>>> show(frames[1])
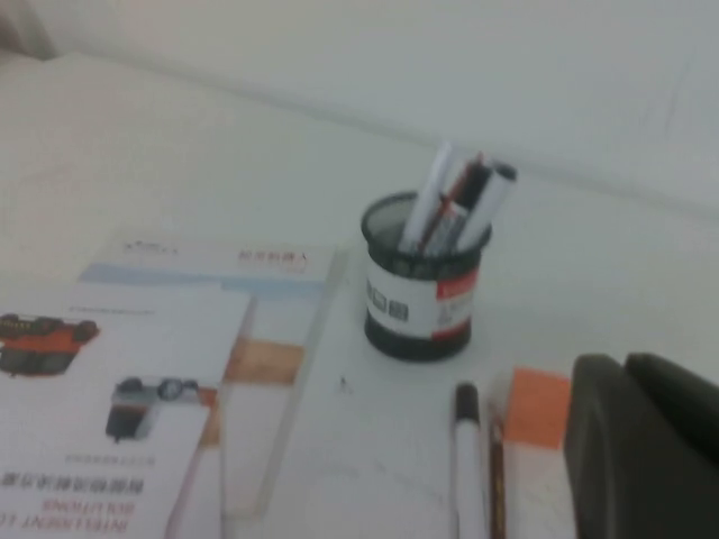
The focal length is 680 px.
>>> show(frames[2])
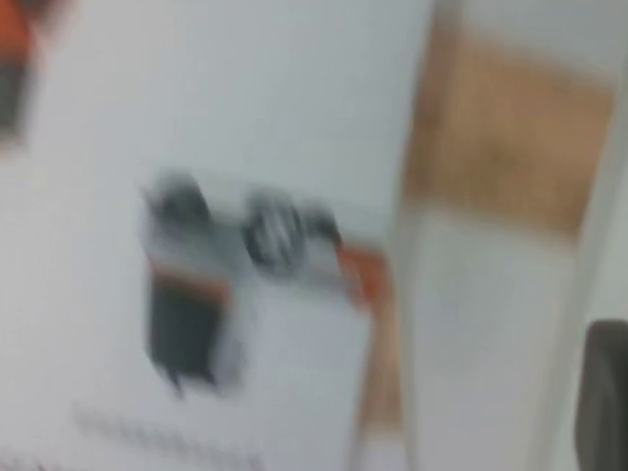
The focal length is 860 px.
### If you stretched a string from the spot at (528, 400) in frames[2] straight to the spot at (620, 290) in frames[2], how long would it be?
About 4.1cm.

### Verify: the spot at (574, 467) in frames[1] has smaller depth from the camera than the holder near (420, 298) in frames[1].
Yes.

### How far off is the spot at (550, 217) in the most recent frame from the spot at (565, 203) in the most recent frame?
About 0.6cm.

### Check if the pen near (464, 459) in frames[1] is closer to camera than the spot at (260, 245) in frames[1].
Yes.

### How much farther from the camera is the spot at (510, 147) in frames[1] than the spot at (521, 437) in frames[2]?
50.7cm.

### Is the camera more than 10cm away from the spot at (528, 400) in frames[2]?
Yes.

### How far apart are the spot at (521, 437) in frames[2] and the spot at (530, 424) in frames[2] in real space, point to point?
About 0.4cm.

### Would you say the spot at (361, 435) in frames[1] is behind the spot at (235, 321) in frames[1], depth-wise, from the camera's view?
No.

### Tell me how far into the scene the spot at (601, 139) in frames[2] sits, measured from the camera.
About 24.6cm.

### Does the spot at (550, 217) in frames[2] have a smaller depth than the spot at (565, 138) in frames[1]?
Yes.

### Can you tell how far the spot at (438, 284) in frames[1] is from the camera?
About 46.2cm.

